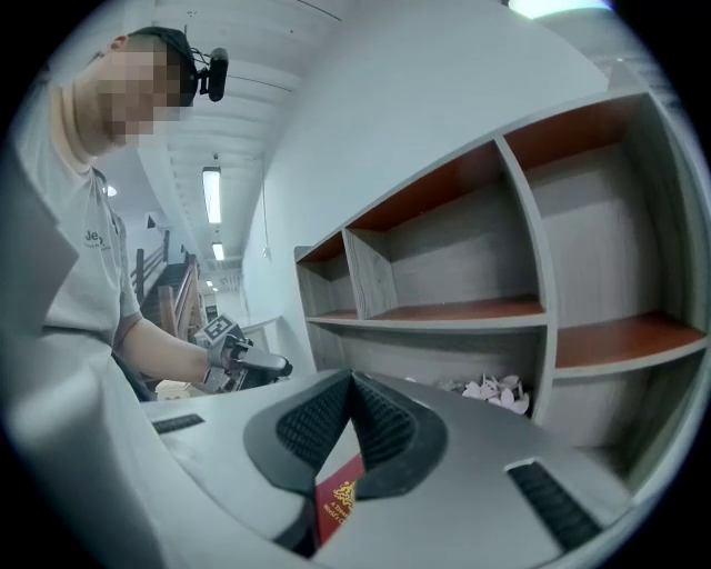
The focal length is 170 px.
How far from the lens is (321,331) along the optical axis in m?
0.588

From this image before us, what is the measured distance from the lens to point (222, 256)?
3.036m

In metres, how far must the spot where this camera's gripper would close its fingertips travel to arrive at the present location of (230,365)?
0.248

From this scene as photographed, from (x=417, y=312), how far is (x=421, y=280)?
0.092 meters

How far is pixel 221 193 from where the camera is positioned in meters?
1.773

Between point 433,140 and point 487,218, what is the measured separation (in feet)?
0.718

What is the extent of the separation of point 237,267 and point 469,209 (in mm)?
5055

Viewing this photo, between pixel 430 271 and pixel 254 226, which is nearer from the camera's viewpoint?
pixel 430 271

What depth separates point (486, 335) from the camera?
263 millimetres

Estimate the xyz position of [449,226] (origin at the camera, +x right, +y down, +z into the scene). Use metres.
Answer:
(0.184, -0.114, 0.297)

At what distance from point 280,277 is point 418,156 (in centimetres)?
113.4

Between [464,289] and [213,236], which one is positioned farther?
[213,236]

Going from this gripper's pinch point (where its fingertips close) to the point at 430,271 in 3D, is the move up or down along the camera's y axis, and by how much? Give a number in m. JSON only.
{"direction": "up", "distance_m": 0.079}

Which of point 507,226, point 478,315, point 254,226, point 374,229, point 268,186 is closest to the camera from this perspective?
point 478,315

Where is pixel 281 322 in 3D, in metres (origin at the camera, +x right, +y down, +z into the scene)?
(-0.623, 0.326, 1.313)

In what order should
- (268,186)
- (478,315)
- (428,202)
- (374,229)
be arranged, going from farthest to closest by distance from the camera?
1. (268,186)
2. (374,229)
3. (428,202)
4. (478,315)

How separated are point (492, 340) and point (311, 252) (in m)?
0.499

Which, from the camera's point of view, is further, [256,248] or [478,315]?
[256,248]

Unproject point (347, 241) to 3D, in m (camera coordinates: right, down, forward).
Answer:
(-0.019, -0.088, 0.342)

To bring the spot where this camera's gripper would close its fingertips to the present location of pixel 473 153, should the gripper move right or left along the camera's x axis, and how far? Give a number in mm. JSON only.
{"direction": "right", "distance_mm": 153}

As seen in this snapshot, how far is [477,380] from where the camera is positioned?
27.4 centimetres

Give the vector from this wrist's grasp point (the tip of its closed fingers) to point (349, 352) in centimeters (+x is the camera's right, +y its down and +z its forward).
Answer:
(-1.9, 20.6, 49.4)

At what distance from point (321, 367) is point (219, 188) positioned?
2.029m

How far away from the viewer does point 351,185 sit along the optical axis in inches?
20.10

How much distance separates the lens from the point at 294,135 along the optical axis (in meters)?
0.822

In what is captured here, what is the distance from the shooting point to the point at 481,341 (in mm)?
269

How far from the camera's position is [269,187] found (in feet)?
4.144
